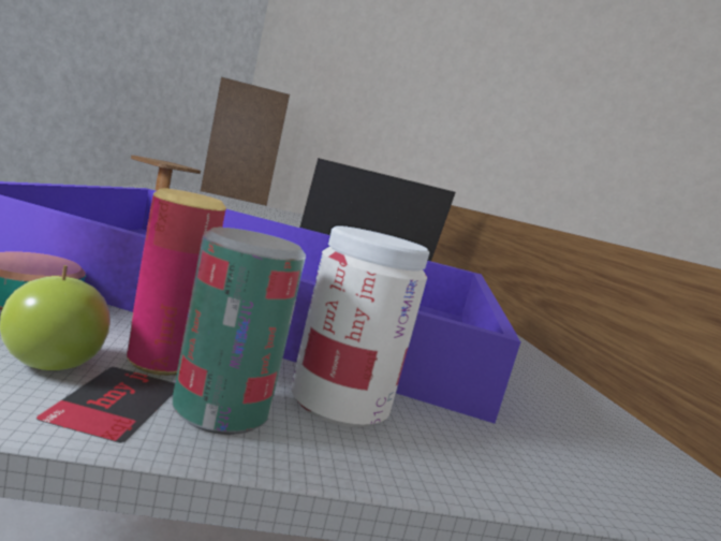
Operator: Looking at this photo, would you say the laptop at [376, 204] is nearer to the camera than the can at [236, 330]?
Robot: no
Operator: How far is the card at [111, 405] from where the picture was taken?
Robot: roughly 31.1 centimeters
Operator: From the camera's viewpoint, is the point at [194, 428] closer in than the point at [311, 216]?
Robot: yes
